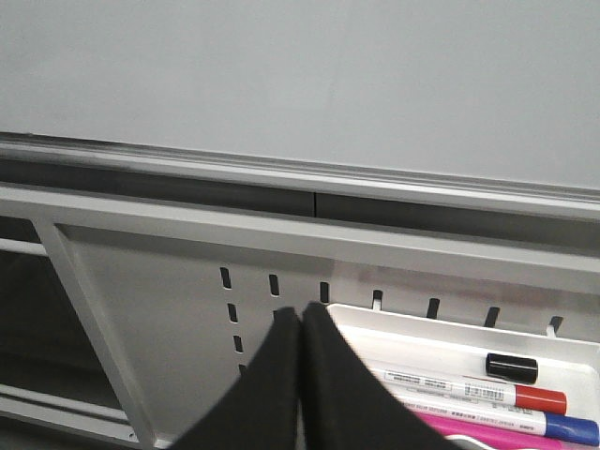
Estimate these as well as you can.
The approach depth from the fingertips to the white tray at pixel (x=421, y=342) is about 18.8 cm.
Pointing the fingers straight at the white tray at pixel (x=421, y=342) calls for a shift of 8.9 cm right and 13.8 cm down.
